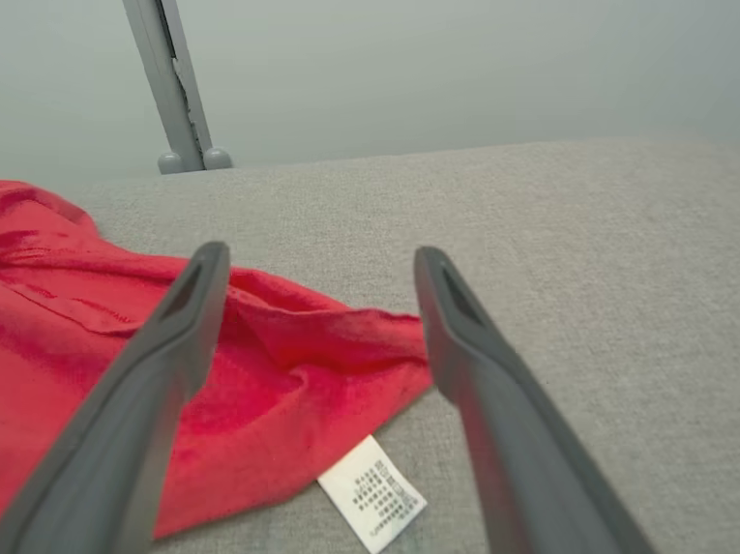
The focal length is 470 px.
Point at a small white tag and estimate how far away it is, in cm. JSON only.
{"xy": [370, 491], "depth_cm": 16.8}
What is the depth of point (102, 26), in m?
0.60
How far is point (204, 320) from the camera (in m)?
0.09
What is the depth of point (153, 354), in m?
0.08
